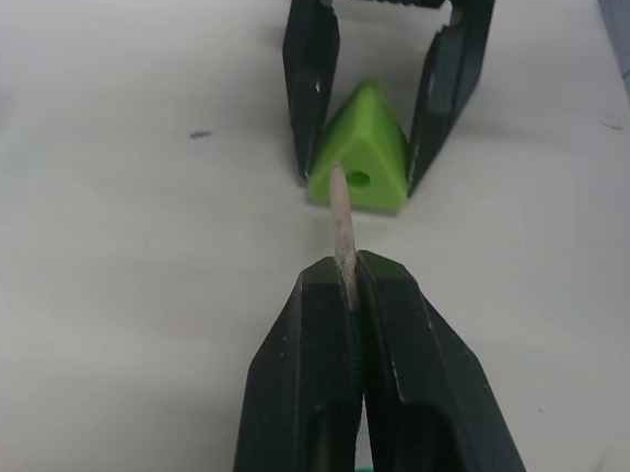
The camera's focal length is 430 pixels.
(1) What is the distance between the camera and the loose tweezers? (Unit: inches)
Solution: I can't spot any loose tweezers.
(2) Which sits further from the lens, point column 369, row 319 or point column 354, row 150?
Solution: Point column 354, row 150 is the farther one.
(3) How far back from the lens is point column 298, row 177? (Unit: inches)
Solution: The depth is 5.8 inches.
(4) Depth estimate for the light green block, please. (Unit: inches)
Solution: About 5.1 inches.
